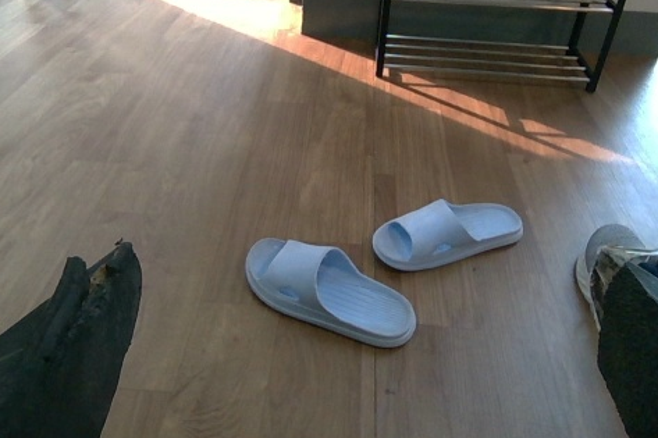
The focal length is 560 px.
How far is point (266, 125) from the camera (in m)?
1.09
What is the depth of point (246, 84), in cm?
124.7
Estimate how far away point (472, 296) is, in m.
0.74
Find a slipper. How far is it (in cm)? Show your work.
Position in the image: (309, 284)
Edge pixels: (246, 258), (415, 318)
Size in the image = sqrt((415 - 246)**2 + (318 - 258)**2) = 179 px
Actual size ~ 24.4 cm
Depth = focal length * actual size / size in the image = 560 * 24.4 / 179 = 76.3 cm
